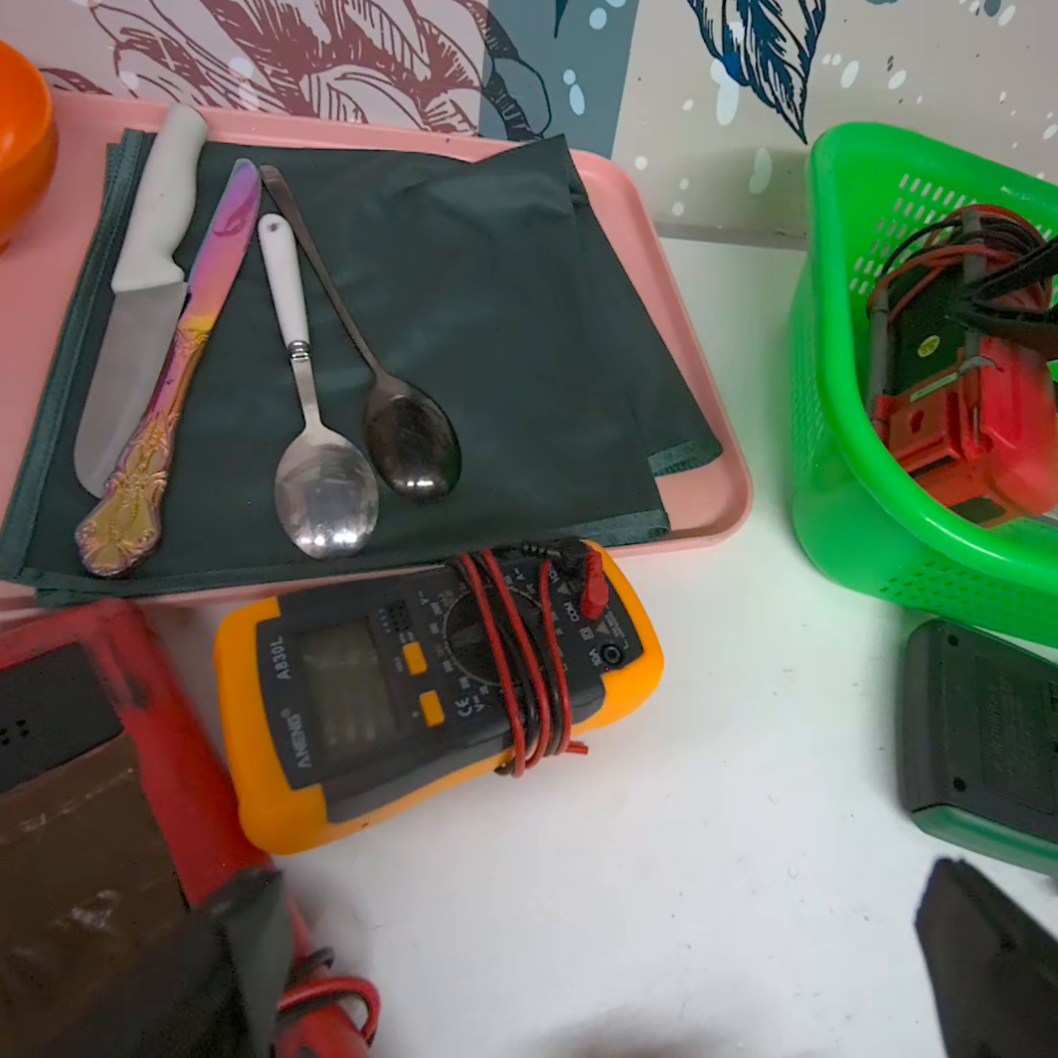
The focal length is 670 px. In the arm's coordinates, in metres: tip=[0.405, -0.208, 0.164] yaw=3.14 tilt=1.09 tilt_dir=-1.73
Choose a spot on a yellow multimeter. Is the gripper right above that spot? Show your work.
Yellow multimeter: at (433, 688)
Going straight down, the gripper lands at: (478, 953)
Error right in the image ~ -0.026 m
Error up in the image ~ 0.064 m
Image right, in the arm's axes = (cos(yaw), sin(yaw)) = (cos(3.14), sin(3.14)) = (-1.000, 0.002)
Image up, in the arm's axes = (-sin(yaw), cos(yaw)) = (-0.002, -1.000)
Move = error right * image right + error up * image up = -0.026 * (-1.000, 0.002) + 0.064 * (-0.002, -1.000) = (0.026, -0.064) m
Goal = tip + move = (0.405, -0.208) + (0.026, -0.064) = (0.431, -0.272) m
Length of the move = sqrt(0.026**2 + (-0.064)**2) = 0.069 m
Lined up (within 0.02 m)? 0.069 >= 0.02, so no
